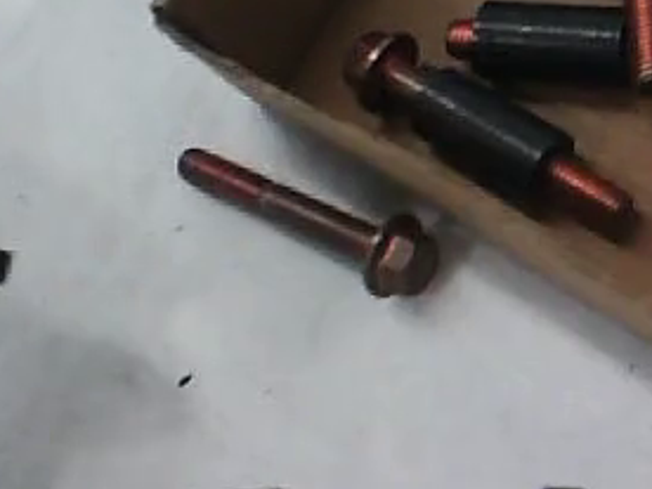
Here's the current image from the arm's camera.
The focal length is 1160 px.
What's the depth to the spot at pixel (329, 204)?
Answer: 273 millimeters
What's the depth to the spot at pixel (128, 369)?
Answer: 286 millimeters
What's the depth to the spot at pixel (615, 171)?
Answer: 249 millimeters
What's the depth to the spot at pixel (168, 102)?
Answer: 302 millimeters
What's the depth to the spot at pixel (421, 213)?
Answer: 266 millimeters
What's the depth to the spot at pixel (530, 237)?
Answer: 219 millimeters
